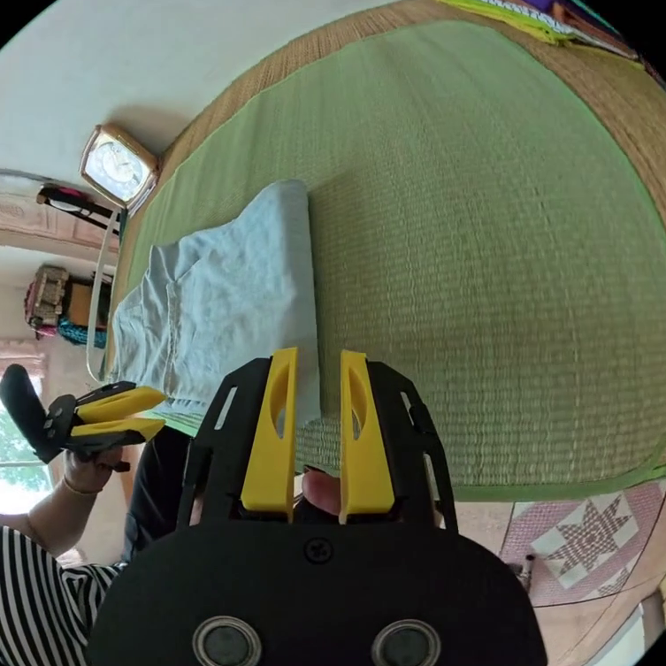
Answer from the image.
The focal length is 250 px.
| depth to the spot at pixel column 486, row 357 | 192 mm |
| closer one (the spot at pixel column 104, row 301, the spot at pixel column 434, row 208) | the spot at pixel column 434, row 208 |
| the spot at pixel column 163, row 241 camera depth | 657 mm |
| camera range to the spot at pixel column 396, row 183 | 262 mm |
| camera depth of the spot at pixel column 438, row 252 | 231 mm |
